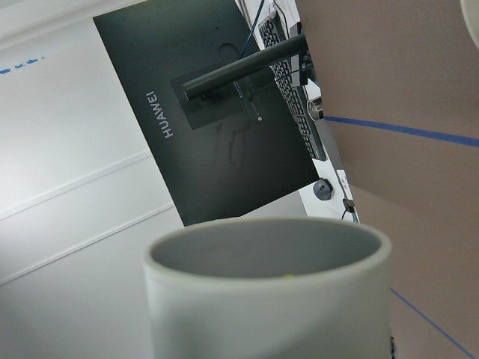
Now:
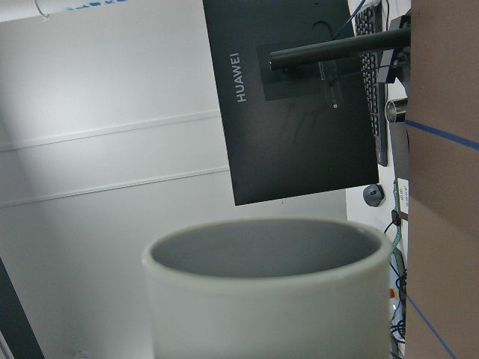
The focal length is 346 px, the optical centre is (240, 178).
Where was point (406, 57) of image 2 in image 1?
[310, 59]
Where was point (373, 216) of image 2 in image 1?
[329, 209]
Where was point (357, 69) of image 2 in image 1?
[269, 80]
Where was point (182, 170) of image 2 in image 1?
[138, 214]
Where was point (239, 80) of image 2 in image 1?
[161, 116]
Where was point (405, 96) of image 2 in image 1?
[320, 94]
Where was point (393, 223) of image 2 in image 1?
[347, 211]
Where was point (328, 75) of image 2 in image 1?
[245, 91]
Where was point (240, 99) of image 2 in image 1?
[167, 134]
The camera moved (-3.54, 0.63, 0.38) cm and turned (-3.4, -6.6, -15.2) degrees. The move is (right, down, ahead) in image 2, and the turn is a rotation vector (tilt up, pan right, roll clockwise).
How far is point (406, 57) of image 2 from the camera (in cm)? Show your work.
In image 1: (310, 59)
Lens distortion: small
Without the rotation = (310, 59) rotated by (3.4, 6.6, 15.2) degrees = (388, 60)
Shift in x = 388 - 406 = -18 px
Pixels from centre = 388 - 240 = 148 px
Depth = (focal length × move right - pixels from centre × move ahead) / shift = (346 × (-3.54) - 148 × 0.38) / (-18) = (-1224.84 - 56.24) / (-18) = -1281.08 / (-18) = 71.2 cm
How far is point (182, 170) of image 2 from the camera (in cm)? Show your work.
In image 1: (138, 214)
Lens distortion: small
Without the rotation = (138, 214) rotated by (3.4, 6.6, 15.2) degrees = (177, 171)
Shift in x = 177 - 182 = -5 px, too small to triangulate
Estimated depth ≈ 259.2 cm
